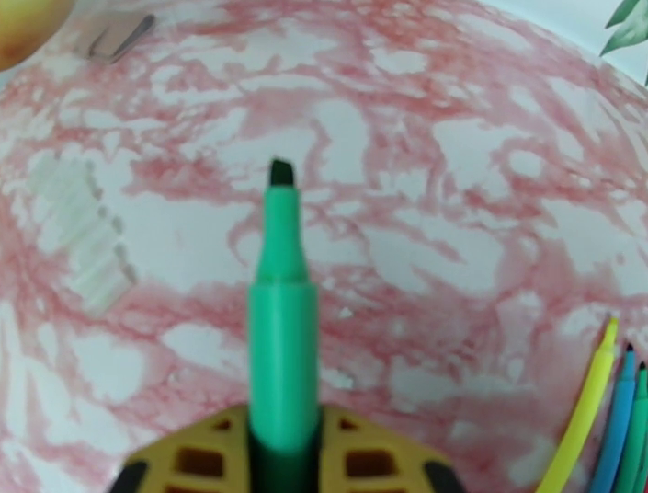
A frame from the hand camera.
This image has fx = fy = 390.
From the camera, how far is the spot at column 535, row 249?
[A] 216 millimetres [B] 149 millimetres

A

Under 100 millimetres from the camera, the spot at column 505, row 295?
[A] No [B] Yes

A

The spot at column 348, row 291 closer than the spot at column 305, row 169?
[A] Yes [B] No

A

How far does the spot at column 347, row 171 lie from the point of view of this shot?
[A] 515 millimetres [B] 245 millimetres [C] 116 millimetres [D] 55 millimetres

B

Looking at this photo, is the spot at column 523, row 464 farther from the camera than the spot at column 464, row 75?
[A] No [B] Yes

A

